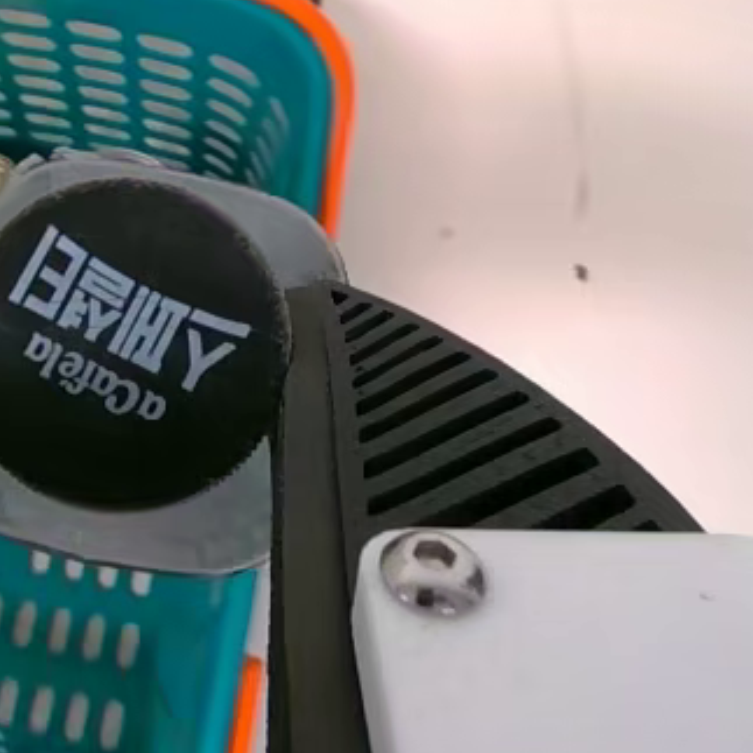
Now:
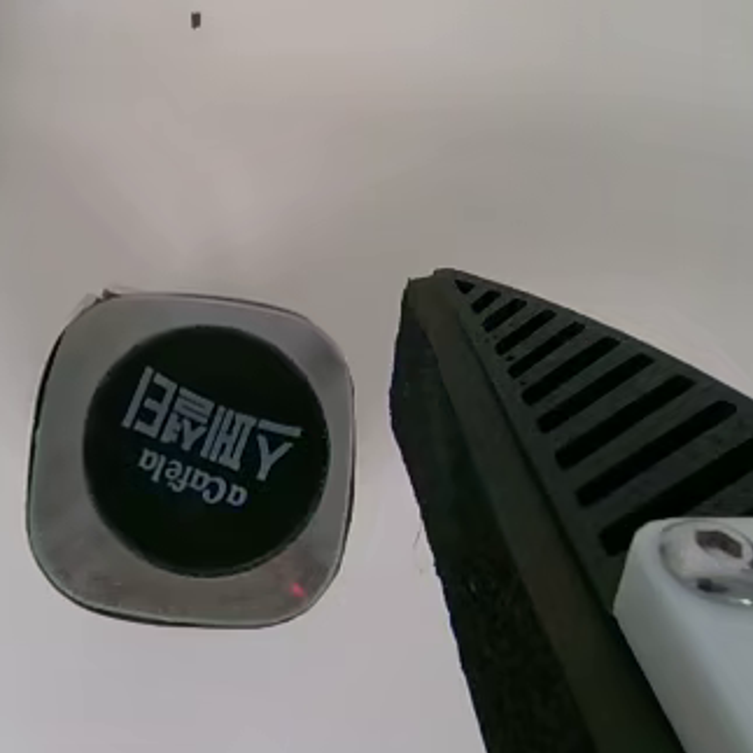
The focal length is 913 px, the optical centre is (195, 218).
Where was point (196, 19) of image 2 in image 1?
[582, 272]
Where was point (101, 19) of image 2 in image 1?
[496, 267]
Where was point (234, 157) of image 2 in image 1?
[619, 408]
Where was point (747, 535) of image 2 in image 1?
on the gripper
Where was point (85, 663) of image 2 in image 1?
out of view
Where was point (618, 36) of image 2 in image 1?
out of view
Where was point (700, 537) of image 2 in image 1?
on the gripper
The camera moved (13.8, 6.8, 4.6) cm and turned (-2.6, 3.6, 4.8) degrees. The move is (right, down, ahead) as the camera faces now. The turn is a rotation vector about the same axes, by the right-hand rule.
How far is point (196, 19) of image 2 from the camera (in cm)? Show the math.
In image 1: (582, 272)
Lens distortion: small
Corrected for the turn = (582, 272) rotated by (2.6, -3.6, -4.8) degrees = (517, 200)
Shift in x = 517 - 196 = 321 px
Pixels from centre = 517 - 195 = 322 px
Depth = (focal length * move right - pixels from centre * move ahead) / shift = (913 * 13.8 - 322 * 4.6) / 321 = (12599.4 - 1481.2) / 321 = 11118.2 / 321 = 34.6 cm
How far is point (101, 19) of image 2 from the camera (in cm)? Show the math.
In image 1: (496, 267)
Lens distortion: small
Corrected for the turn = (496, 267) rotated by (2.6, -3.6, -4.8) degrees = (435, 203)
Shift in x = 435 - 101 = 334 px
Pixels from centre = 435 - 195 = 240 px
Depth = (focal length * move right - pixels from centre * move ahead) / shift = (913 * 13.8 - 240 * 4.6) / 334 = (12599.4 - 1104) / 334 = 11495.4 / 334 = 34.4 cm
